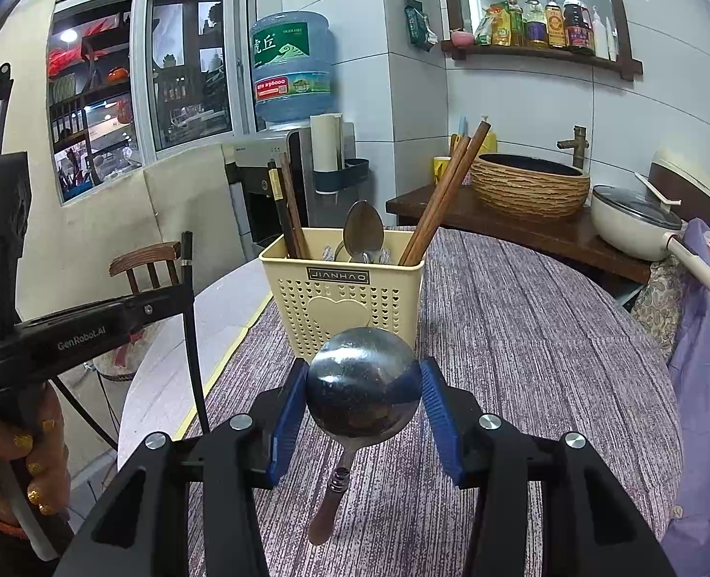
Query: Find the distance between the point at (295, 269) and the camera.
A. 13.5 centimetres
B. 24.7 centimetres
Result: B
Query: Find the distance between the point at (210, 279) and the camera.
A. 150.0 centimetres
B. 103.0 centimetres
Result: B
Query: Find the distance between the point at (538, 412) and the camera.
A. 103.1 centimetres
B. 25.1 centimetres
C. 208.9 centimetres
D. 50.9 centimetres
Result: B
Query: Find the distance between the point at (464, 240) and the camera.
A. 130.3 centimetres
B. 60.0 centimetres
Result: B
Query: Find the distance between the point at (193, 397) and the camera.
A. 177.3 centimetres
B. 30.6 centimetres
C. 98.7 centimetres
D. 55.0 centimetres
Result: B
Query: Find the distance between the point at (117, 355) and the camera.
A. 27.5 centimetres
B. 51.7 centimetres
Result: B
